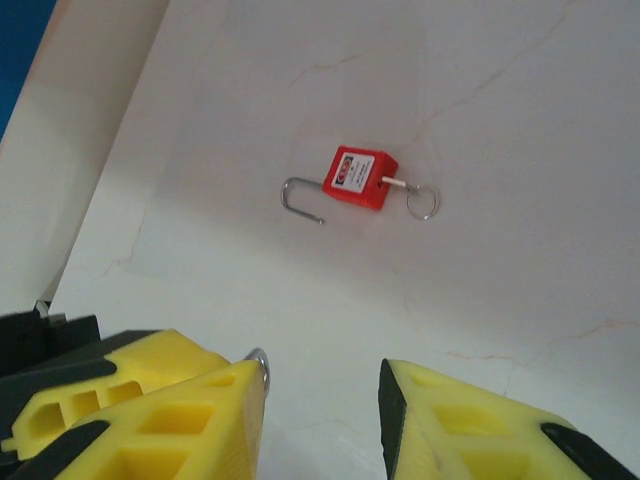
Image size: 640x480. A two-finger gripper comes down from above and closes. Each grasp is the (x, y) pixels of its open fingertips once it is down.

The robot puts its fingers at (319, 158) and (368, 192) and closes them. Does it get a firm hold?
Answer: No

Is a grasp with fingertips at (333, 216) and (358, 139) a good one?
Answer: Yes

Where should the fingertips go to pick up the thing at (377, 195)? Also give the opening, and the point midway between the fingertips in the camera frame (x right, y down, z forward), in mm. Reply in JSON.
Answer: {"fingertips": [[346, 216], [383, 146]], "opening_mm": 59, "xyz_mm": [35, -43, 294]}

